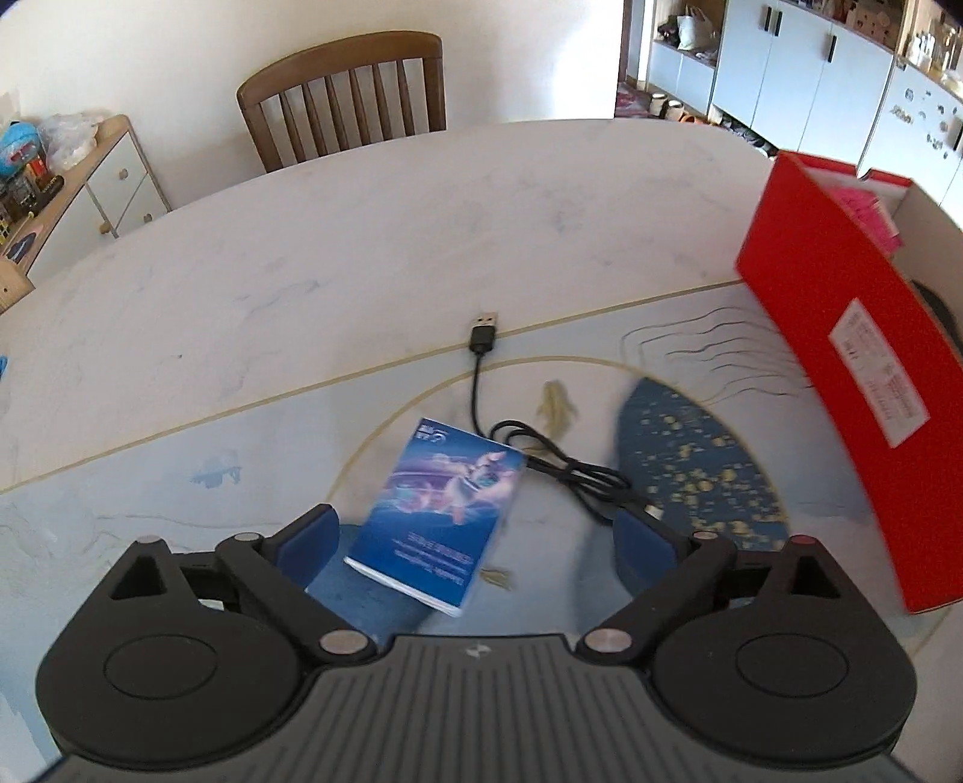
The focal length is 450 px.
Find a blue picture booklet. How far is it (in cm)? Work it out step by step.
Position in the image: (440, 512)
Edges: (384, 489), (493, 537)
Apparent size = √((493 - 384)² + (537 - 489)²) = 119 px
Real size ≈ 5.0 cm
Depth = focal length · real size / apparent size = 450 · 5.0 / 119 = 18.9 cm
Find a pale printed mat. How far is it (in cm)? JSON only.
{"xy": [181, 482], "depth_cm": 22.3}
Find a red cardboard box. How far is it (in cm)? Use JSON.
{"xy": [843, 362], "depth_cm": 20.2}
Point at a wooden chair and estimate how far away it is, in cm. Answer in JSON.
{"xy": [349, 91], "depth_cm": 81.4}
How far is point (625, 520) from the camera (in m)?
0.125
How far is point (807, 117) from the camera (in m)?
1.331
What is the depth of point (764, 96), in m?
1.511
